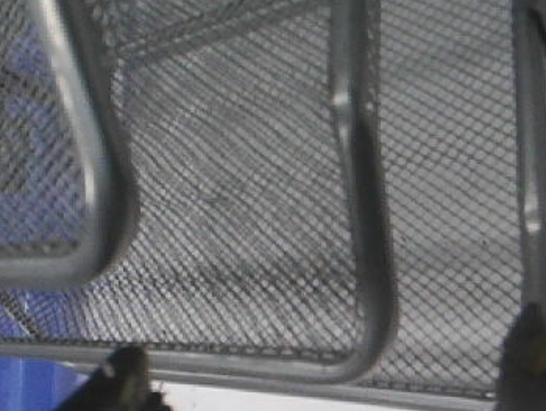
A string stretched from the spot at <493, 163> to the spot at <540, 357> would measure 5.8 inches.
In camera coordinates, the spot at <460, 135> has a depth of 9.9 inches.
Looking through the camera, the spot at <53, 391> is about 16.1 inches away.
